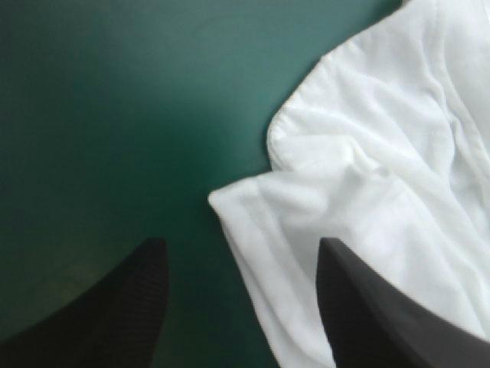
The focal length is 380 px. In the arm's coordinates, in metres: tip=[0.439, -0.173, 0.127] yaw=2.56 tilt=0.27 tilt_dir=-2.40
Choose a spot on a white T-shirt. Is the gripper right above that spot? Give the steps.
White T-shirt: at (378, 143)
Where the gripper would land: (240, 239)
Error right in the image ≈ 0.056 m
Error up in the image ≈ 0.035 m
Image right, in the arm's axes = (cos(yaw), sin(yaw)) = (cos(2.56), sin(2.56)) = (-0.836, 0.549)
Image up, in the arm's axes = (-sin(yaw), cos(yaw)) = (-0.549, -0.836)
Move = error right * image right + error up * image up = 0.056 * (-0.836, 0.549) + 0.035 * (-0.549, -0.836) = (-0.066, 0.001) m
Goal = tip + move = (0.439, -0.173) + (-0.066, 0.001) = (0.373, -0.172) m
Distance to move = sqrt((-0.066)^2 + 0.001^2) = 0.066 m
Lined up (within 0.02 m)? 0.066 >= 0.02, so no
